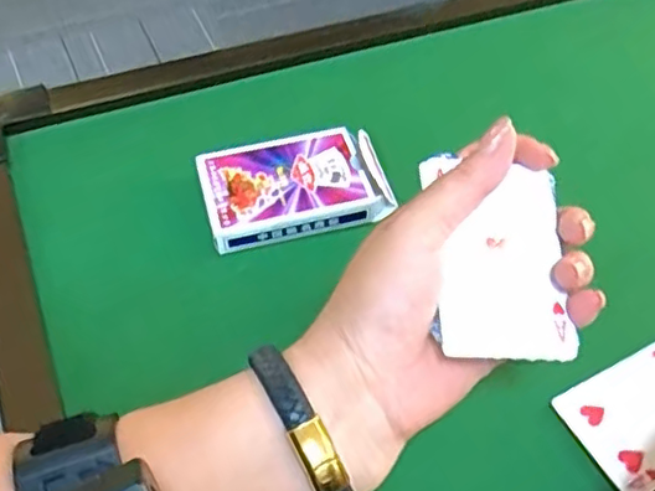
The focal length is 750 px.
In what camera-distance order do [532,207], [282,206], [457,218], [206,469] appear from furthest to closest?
[282,206] > [532,207] > [457,218] > [206,469]

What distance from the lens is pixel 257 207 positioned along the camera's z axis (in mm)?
406

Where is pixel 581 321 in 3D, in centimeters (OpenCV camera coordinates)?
(10.5, 3.2, 30.7)

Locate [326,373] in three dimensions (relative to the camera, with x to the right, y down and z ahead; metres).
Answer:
(0.000, 0.049, 0.283)

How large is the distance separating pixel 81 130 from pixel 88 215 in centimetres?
6.3

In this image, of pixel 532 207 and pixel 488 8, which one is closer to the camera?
pixel 532 207

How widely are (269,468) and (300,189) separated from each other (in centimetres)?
18.1

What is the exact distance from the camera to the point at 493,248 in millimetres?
316

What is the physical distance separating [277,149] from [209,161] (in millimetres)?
40

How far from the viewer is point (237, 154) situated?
1.404 feet

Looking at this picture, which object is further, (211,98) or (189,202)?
(211,98)

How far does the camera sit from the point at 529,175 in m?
0.331

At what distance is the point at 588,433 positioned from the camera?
1.143 ft

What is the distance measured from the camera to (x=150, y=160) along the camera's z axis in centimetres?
45.2

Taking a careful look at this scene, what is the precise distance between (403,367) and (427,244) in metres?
0.049

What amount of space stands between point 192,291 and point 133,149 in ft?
0.354

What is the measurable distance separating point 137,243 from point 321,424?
0.190 metres

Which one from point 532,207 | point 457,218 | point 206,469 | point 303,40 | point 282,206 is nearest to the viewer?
point 206,469

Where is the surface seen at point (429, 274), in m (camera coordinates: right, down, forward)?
(0.040, 0.011, 0.289)

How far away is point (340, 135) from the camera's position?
0.438 metres

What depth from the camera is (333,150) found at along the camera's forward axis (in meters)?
0.429

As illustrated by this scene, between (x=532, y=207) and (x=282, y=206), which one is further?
(x=282, y=206)

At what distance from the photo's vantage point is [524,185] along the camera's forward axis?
329 mm
